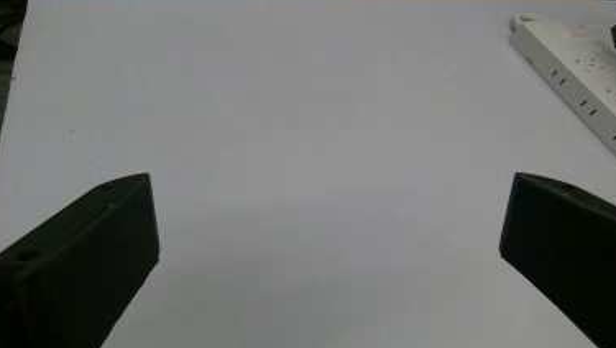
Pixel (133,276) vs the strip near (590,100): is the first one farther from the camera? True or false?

false

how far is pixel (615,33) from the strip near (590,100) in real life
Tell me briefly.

Measured in 3D, the distance from the strip near (590,100) to pixel (615,33) is 9.6 centimeters.

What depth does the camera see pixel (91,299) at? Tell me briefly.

The distance between the lens and pixel (91,299) is 6.5 centimeters.

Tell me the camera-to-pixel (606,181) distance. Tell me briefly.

The distance between the lens and pixel (606,181) is 31.1 centimeters.

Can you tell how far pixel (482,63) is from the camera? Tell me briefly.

Relative to the camera, pixel (482,63) sits at a depth of 38.0 centimeters.

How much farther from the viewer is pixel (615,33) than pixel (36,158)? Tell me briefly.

The depth of pixel (615,33) exceeds that of pixel (36,158) by 16.1 centimeters.

